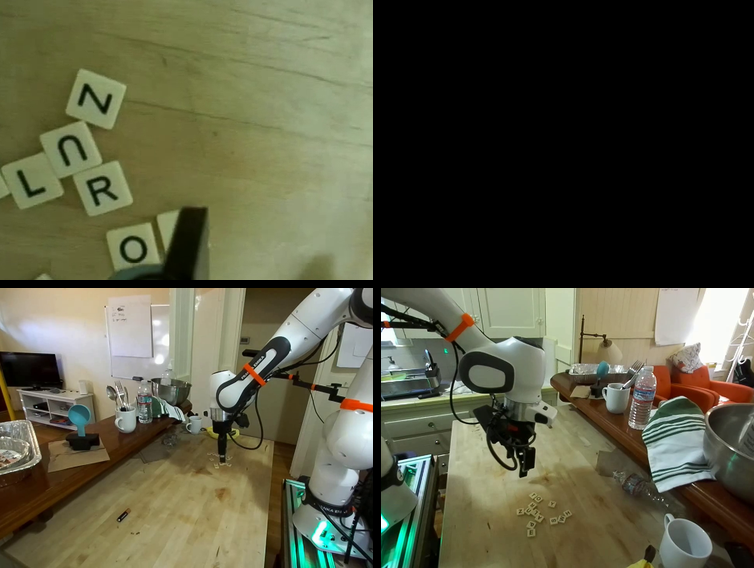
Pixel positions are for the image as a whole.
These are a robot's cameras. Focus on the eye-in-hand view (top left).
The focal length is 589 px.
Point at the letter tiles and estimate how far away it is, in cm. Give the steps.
Pixel: (32, 181)
Edges: (24, 158), (40, 203)
Size in pixels = sqrt((40 - 24)**2 + (203 - 158)**2) = 48 px
Actual size ~ 1.9 cm
Depth = focal length * actual size / size in pixels = 589 * 1.9 / 48 = 23.3 cm
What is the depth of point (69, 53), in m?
0.225
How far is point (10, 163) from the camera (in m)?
0.232
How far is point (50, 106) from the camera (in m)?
0.229
